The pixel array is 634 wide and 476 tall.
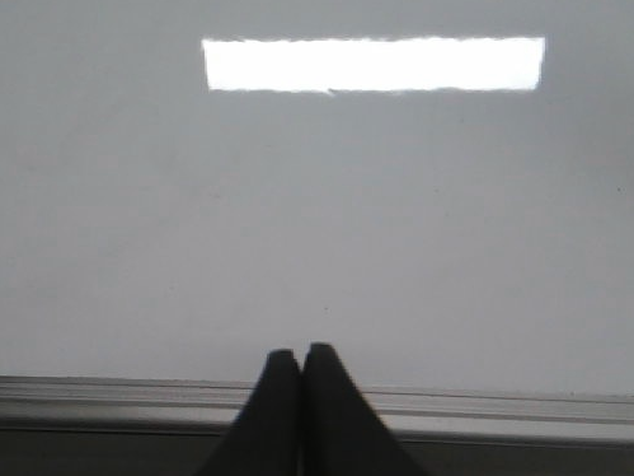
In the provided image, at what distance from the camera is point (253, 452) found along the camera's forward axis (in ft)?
0.261

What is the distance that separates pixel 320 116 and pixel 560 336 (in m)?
0.150

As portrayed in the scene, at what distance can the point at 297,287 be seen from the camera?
0.944ft

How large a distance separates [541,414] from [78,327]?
0.208 meters

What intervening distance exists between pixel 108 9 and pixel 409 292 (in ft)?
0.681

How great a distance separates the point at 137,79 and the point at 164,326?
12.3cm

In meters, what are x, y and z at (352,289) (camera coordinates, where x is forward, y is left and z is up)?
(0.287, -0.016, -0.024)

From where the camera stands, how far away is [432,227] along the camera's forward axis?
0.959 feet

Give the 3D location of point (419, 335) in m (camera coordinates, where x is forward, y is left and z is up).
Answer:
(0.283, -0.046, -0.044)

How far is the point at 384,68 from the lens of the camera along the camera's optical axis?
309 mm

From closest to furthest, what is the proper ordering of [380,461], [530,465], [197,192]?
[380,461] < [530,465] < [197,192]

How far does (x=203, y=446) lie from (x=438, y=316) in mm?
119

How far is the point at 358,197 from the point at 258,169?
50 millimetres

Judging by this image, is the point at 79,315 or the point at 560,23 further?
the point at 560,23

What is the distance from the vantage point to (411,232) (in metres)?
0.292

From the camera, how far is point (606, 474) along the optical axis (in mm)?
270

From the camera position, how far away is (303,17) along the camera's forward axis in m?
0.314

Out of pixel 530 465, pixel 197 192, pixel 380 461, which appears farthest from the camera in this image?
pixel 197 192

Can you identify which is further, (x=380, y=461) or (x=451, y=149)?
(x=451, y=149)

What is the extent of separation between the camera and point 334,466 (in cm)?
7.6

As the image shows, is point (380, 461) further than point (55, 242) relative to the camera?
No

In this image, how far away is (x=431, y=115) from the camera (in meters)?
0.304

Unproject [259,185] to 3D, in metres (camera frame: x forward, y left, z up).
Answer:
(0.297, 0.027, 0.025)
